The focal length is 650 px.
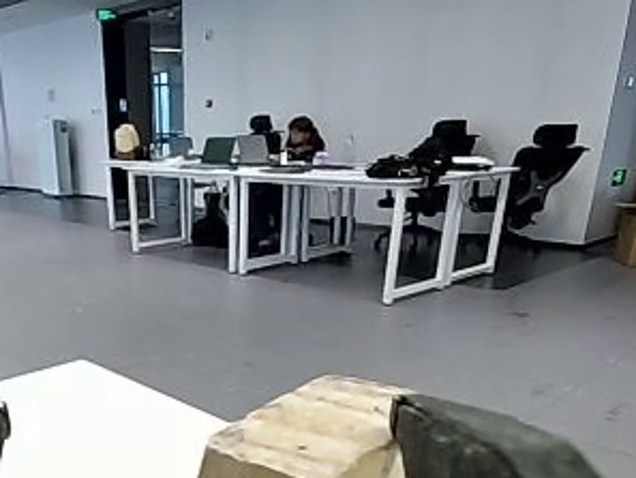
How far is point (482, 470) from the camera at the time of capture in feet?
0.236

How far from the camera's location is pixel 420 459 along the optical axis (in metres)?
0.088

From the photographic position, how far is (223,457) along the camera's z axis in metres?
0.092

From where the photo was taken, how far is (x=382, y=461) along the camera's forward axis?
0.321 feet

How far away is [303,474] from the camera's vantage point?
8.7cm

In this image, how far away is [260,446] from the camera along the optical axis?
0.306ft

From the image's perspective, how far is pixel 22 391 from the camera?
2.103ft
